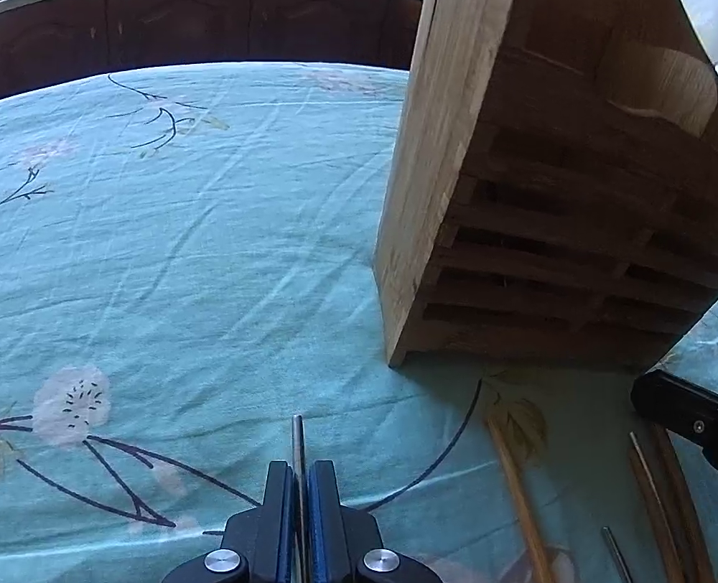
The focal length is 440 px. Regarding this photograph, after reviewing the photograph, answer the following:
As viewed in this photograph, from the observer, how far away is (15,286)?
174 millimetres

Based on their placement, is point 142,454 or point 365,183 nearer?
point 142,454

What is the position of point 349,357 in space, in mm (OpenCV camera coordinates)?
(-4, 26, 181)

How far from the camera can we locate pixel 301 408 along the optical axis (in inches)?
6.31

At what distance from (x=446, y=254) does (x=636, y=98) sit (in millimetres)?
101

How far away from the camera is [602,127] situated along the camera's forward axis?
108 mm

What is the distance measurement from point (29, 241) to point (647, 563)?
1.099 ft

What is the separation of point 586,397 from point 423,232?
116mm

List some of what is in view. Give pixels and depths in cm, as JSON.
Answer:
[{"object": "slatted wooden utensil holder", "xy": [575, 217], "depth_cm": 13.4}, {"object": "teal tablecloth", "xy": [123, 274], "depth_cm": 19.0}]

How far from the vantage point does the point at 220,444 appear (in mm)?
144

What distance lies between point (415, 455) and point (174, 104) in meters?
0.306

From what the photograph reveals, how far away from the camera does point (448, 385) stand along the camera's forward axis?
181 mm

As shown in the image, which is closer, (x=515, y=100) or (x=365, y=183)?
(x=515, y=100)

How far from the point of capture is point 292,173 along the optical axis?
0.265 meters

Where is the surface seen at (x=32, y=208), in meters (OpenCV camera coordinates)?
(-0.186, -0.056, 0.213)

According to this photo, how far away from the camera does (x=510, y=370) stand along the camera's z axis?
193 millimetres

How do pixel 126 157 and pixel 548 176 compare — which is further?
pixel 126 157

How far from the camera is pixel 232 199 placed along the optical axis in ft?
0.782
